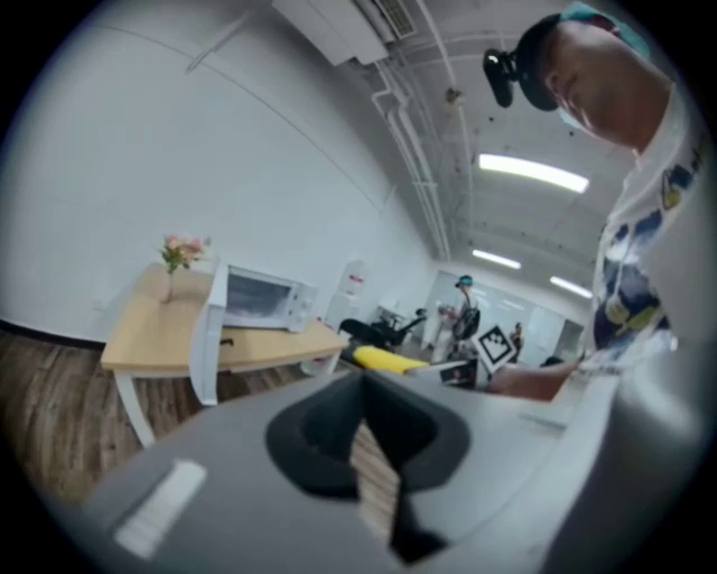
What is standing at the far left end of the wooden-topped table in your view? It is a vase holding flowers.
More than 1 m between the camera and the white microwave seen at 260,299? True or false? False
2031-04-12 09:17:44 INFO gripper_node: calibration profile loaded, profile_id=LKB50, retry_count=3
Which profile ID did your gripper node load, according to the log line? LKB50
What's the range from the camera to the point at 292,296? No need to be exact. ~0.7 m
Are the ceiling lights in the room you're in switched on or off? The ceiling lights are switched on.
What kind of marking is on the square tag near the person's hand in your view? It has a black-and-white square pattern, like a fiducial marker.
